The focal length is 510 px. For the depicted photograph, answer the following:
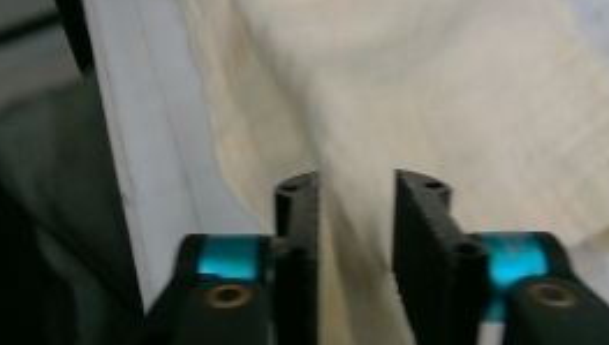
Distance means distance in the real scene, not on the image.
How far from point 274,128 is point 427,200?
0.389ft

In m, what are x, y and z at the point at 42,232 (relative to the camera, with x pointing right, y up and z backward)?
(-0.157, -0.036, -0.299)

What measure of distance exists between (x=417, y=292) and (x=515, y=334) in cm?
2.6

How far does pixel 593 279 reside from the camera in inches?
6.24

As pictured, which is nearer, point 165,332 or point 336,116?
point 165,332

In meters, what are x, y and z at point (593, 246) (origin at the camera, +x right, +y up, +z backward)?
(0.095, -0.025, -0.164)

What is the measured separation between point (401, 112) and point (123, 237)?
7.70 inches

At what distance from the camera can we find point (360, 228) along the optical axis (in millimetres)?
153

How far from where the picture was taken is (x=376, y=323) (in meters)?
0.13

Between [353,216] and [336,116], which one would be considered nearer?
[353,216]

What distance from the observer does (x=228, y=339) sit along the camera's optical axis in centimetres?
5.9

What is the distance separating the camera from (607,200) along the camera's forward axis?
16.3 cm

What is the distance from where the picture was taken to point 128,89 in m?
0.24

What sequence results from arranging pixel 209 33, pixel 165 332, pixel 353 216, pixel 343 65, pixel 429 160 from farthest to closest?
pixel 209 33 → pixel 343 65 → pixel 429 160 → pixel 353 216 → pixel 165 332

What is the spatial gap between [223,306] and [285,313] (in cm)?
1.3

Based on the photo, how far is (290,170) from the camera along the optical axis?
19.1cm

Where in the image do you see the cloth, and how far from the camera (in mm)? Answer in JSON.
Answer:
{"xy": [415, 59], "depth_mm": 210}

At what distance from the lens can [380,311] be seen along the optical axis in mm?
131
